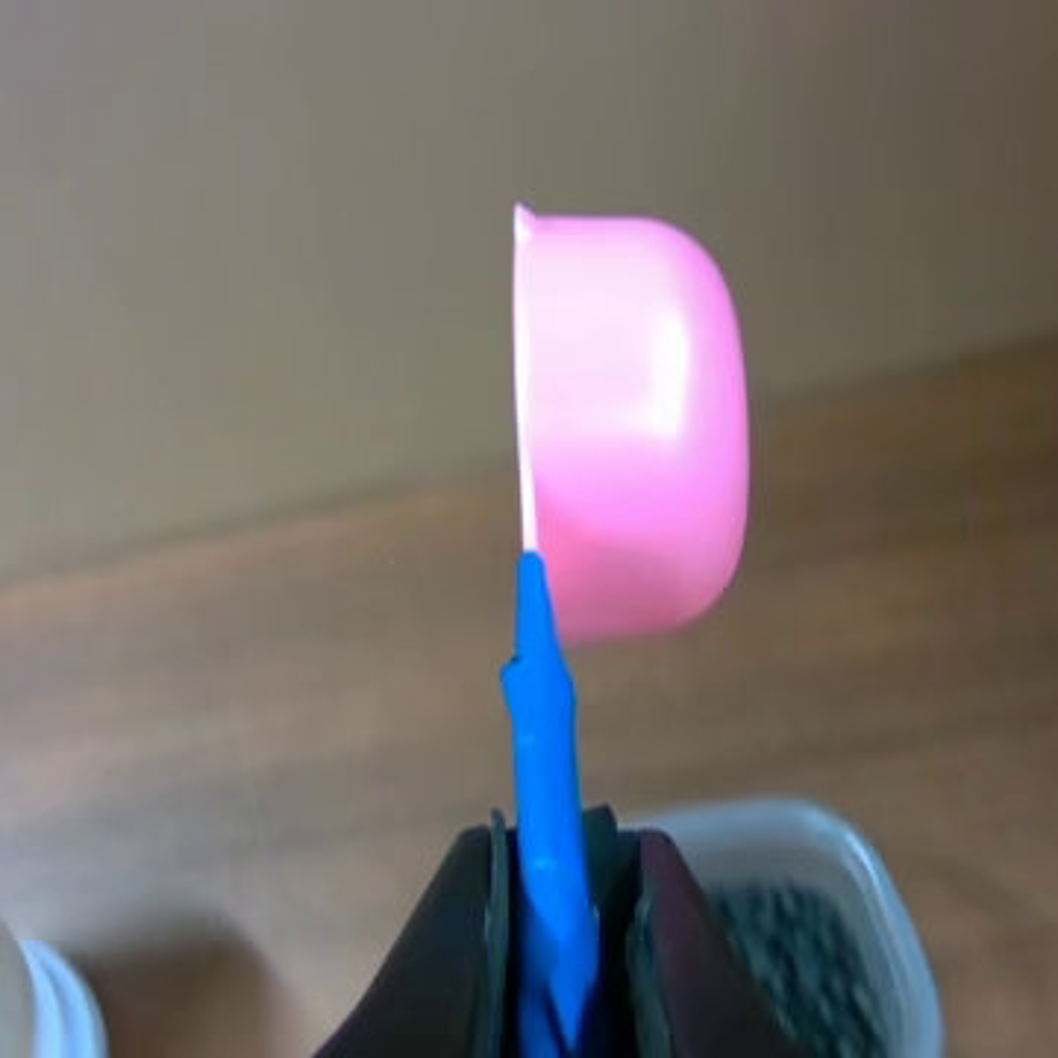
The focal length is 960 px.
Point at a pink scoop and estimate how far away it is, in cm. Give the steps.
Pixel: (630, 362)
Opposite edges: (625, 218), (639, 632)
Apparent span = √((639 - 625)² + (632 - 218)²) = 414 px
Real span ≈ 6.0 cm
Distance from the camera = focal length · real span / apparent span = 960 · 6.0 / 414 = 13.9 cm
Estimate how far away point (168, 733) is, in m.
0.53
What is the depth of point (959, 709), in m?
0.45
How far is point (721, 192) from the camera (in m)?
0.51
